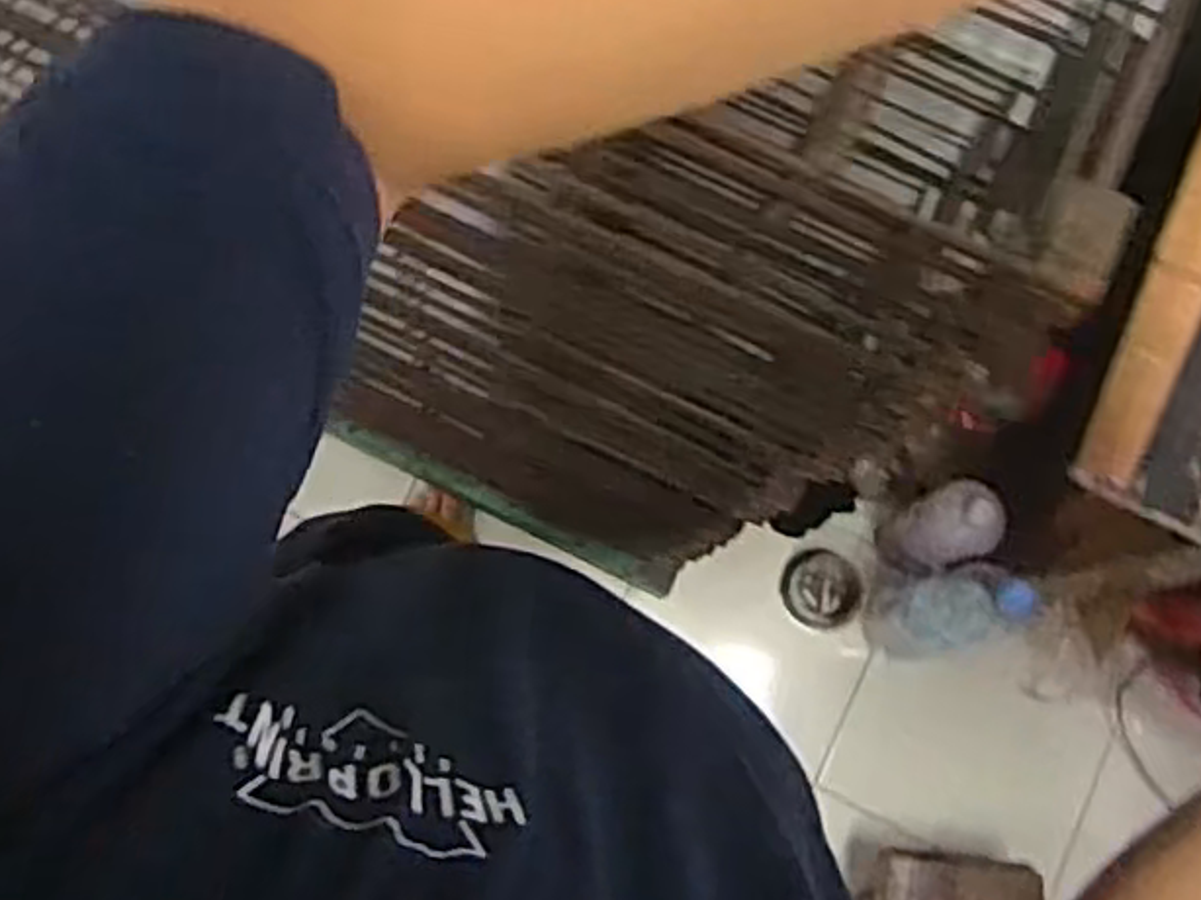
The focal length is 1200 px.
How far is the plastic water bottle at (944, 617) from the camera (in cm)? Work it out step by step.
Endpoints: (865, 631), (1040, 593)
Actual span ≈ 19.5 cm
Span in pixels = √((1040 - 865)² + (631 - 593)²) = 179 px
Distance from the camera = focal length × actual span / span in pixels = 1200 × 19.5 / 179 = 130.7 cm
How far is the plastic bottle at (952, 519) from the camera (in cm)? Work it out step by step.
Endpoints: (883, 543), (1005, 509)
Actual span ≈ 14.5 cm
Span in pixels = √((1005 - 883)² + (543 - 509)²) = 127 px
Distance from the camera = focal length × actual span / span in pixels = 1200 × 14.5 / 127 = 137.0 cm
